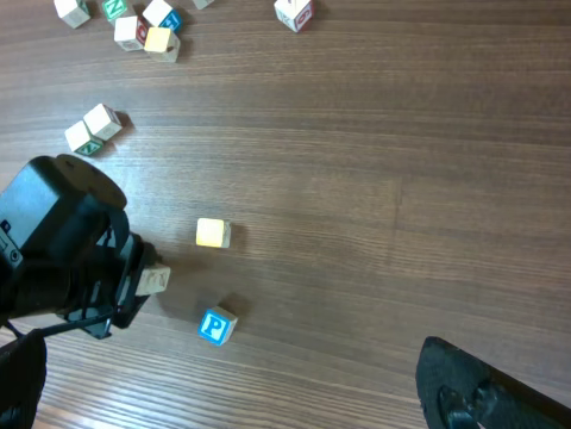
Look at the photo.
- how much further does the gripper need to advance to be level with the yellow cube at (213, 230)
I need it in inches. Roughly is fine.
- Still 12 inches.
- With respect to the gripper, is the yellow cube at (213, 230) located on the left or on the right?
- Left!
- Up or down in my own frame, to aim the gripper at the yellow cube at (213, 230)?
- Move the gripper down.
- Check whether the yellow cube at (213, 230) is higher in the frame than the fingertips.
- Yes.
